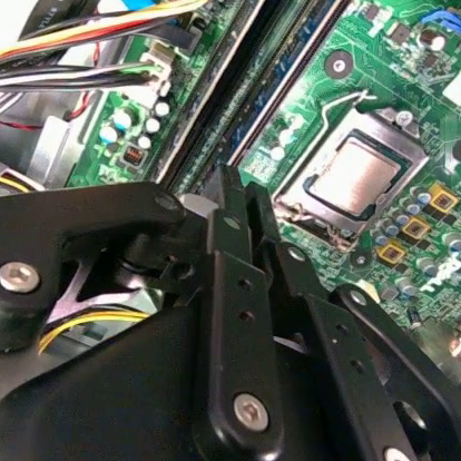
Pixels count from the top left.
- The motherboard seen at column 391, row 109 is how far from the CPU socket seen at column 359, row 165? Measure in metres. Just the number.
= 0.028
- Tell me the width of the CPU socket in the real world. Measure in metres. Just the number.
= 0.066
